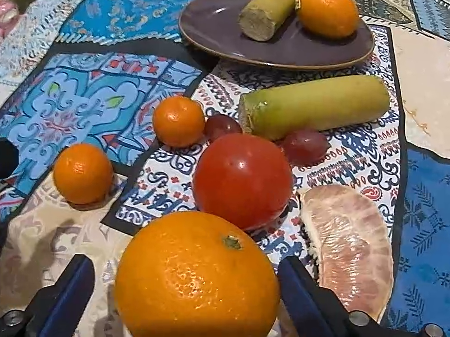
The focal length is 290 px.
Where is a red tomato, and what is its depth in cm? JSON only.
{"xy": [242, 179], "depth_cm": 12.6}
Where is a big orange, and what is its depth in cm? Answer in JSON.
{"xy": [82, 169], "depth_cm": 15.7}
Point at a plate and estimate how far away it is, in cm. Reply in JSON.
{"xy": [209, 24], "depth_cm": 25.7}
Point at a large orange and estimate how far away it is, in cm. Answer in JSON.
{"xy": [196, 288], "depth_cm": 8.8}
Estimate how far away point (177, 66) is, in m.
0.232
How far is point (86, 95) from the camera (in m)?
0.239
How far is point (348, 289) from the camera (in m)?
0.114
